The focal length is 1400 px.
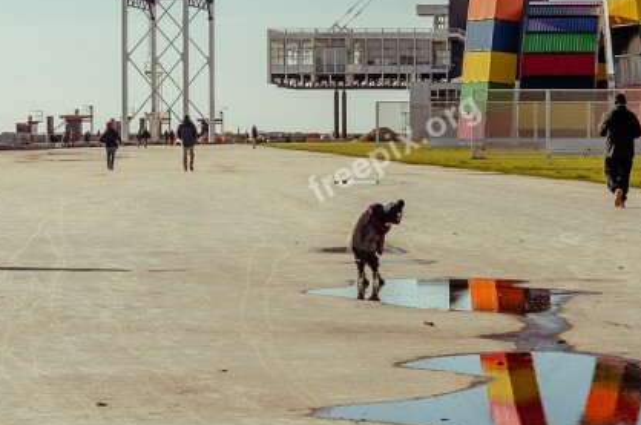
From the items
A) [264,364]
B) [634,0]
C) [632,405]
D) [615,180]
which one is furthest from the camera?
[634,0]

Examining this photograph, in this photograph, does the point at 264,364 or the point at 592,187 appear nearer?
the point at 264,364

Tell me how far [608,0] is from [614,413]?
51.9m

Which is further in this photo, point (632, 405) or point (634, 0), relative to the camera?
point (634, 0)

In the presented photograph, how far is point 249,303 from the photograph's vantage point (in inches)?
486

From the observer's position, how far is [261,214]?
22913 mm

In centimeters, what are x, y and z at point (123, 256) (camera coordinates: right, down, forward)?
(-226, 51, 1634)

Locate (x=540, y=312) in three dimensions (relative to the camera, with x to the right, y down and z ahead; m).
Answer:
(1.85, 0.84, 11.67)

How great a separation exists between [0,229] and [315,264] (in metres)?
6.83

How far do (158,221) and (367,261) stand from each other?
9.17m

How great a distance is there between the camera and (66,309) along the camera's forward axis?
473 inches

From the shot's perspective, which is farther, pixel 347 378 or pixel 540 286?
pixel 540 286

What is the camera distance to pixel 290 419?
751cm

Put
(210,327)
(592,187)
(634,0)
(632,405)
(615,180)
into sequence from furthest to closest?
(634,0) > (592,187) > (615,180) > (210,327) > (632,405)

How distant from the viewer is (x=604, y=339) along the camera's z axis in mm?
10158

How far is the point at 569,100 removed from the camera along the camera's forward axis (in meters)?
53.1

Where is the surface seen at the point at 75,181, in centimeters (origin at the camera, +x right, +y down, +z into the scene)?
(-613, -77, 3578)

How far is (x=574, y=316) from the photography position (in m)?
11.4

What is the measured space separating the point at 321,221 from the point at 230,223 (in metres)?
1.35

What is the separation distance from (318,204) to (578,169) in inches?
653

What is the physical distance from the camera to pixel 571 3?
228 feet

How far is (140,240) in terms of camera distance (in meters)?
18.5

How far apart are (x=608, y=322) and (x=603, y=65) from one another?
63.5 m
